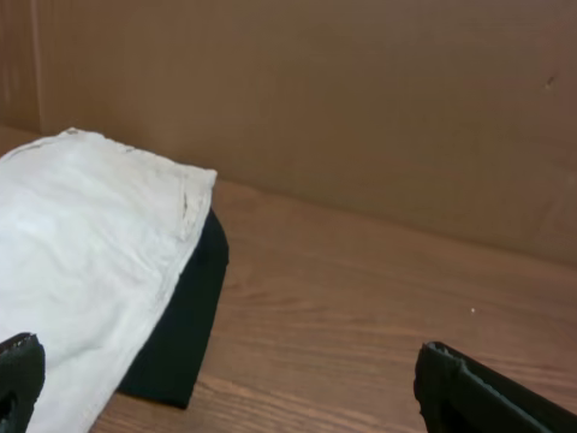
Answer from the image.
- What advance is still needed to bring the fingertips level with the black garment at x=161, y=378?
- 0.139 metres from the fingertips.
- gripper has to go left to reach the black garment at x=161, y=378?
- yes
